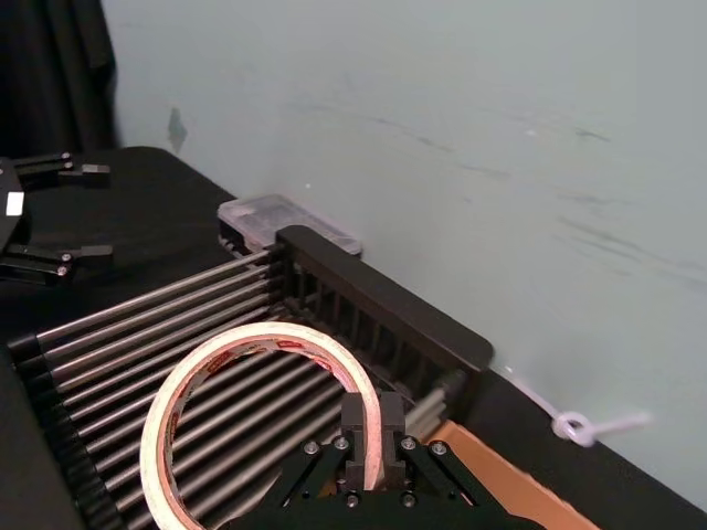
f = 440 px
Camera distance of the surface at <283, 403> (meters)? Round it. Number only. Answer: 0.33
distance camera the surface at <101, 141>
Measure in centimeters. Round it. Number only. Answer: 91
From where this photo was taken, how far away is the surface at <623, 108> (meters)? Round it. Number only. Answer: 0.26
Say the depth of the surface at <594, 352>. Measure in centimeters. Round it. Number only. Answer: 32
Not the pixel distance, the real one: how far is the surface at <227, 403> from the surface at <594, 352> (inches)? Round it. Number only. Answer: 11
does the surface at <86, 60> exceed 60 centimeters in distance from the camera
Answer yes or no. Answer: yes
